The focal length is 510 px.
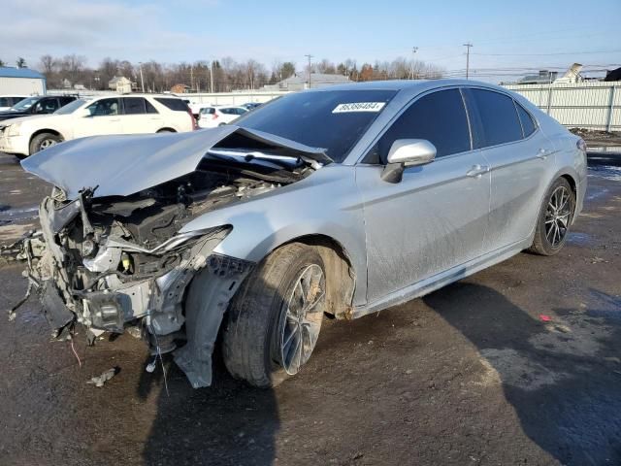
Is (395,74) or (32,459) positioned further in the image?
(395,74)

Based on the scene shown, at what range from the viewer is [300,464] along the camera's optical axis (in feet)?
7.70

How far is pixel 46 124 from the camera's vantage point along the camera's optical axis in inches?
506

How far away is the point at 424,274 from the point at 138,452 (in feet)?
7.16

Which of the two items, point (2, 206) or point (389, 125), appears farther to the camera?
point (2, 206)

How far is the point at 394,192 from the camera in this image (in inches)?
130

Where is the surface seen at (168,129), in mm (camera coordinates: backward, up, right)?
(-14734, 2966, -4080)

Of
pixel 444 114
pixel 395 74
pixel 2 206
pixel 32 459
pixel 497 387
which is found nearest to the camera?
pixel 32 459

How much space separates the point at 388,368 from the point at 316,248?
879mm

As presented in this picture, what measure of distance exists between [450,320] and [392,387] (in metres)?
1.10

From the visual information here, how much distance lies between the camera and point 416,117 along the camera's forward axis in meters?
3.68

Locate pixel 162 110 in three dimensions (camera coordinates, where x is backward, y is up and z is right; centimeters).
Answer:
(-1452, 347, -419)

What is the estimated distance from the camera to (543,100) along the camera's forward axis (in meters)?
29.9

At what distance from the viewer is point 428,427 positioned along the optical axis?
2.60m

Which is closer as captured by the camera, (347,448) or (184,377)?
(347,448)

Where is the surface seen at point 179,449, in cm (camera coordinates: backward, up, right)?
(-244, -103, -62)

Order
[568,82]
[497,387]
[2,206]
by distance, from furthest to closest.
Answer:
[568,82], [2,206], [497,387]

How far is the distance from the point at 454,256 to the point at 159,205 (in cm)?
221

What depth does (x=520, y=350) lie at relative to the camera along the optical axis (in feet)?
11.2

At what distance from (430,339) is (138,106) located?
1276 centimetres

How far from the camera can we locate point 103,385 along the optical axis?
118 inches

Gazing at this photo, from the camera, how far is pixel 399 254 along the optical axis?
339 cm

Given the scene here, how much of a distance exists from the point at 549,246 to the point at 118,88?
5446 centimetres
